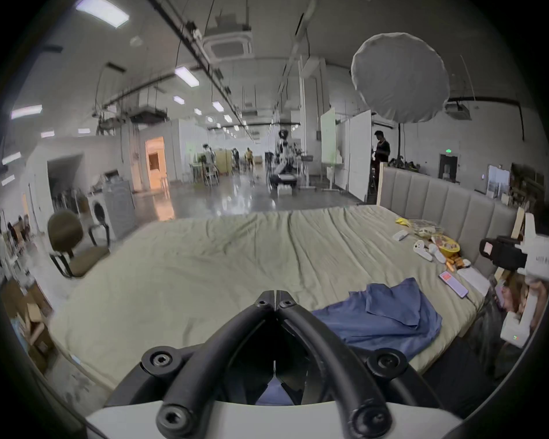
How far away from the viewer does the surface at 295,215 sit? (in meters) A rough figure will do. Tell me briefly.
Maybe 1.1m.
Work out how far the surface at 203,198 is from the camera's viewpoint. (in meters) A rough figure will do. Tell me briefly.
Its depth is about 4.0m.
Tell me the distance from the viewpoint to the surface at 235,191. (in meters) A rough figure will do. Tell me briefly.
It's about 4.4m away.
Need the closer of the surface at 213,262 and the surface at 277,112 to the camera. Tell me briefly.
That would be the surface at 213,262.
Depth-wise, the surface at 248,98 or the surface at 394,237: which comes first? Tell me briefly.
Pretty sure it's the surface at 394,237.
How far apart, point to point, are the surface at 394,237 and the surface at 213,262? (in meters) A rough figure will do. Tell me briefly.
That's roughly 0.9m.
